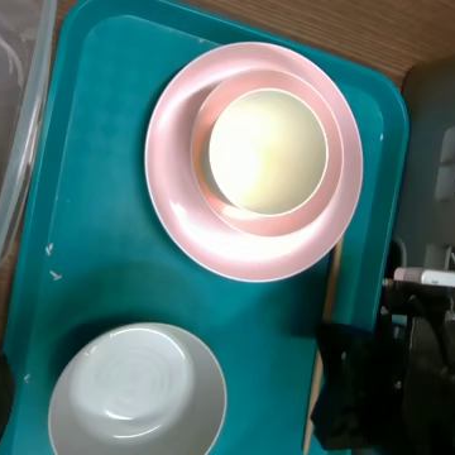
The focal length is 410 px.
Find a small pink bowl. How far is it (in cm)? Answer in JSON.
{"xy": [278, 226], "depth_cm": 30.1}
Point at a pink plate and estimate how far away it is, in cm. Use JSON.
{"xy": [244, 257], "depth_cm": 33.4}
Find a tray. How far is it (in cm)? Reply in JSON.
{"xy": [129, 279], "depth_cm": 31.7}
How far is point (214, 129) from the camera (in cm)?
23.5
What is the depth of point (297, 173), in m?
0.26
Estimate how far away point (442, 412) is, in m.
0.08
